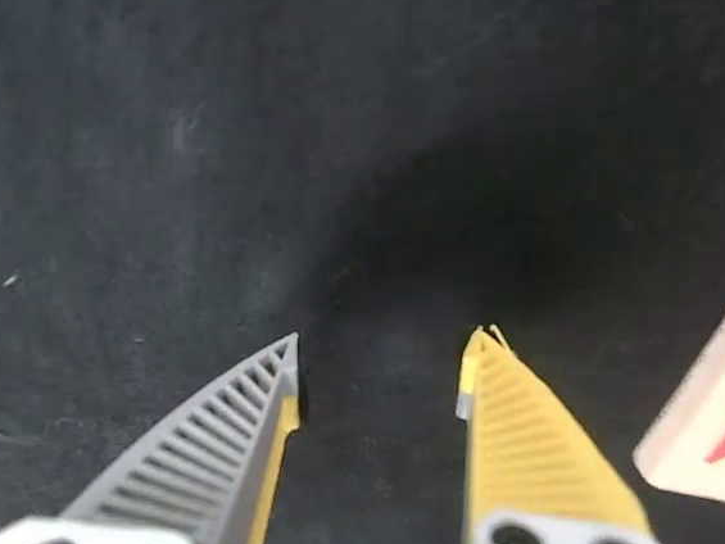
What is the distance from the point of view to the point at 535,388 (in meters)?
0.109

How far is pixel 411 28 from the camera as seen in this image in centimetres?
10.4

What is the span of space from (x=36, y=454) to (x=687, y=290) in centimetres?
16.3

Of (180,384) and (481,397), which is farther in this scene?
(180,384)

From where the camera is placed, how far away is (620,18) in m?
0.104

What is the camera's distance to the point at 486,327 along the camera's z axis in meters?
0.136

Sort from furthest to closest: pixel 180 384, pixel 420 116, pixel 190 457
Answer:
1. pixel 180 384
2. pixel 420 116
3. pixel 190 457

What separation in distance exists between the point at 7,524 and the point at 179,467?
0.367 ft

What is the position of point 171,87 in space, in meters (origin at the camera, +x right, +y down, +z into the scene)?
(-0.035, -0.034, 0.107)

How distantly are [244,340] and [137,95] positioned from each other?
58 millimetres

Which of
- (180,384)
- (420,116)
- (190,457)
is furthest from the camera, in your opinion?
(180,384)

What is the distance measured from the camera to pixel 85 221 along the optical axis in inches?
4.70

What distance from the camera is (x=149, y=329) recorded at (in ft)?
0.435

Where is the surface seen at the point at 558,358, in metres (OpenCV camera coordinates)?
(0.046, 0.020, 0.141)

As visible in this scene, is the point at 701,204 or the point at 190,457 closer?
the point at 190,457

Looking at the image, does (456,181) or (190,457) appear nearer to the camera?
(190,457)

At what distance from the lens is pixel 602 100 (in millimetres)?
111

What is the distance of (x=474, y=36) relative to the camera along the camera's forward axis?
10.5 cm

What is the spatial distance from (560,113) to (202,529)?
0.093m

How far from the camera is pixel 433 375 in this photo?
142 mm

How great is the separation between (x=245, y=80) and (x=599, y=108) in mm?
66

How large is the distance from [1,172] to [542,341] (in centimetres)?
12.2

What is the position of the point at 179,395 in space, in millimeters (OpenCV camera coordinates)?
(-45, 30, 142)
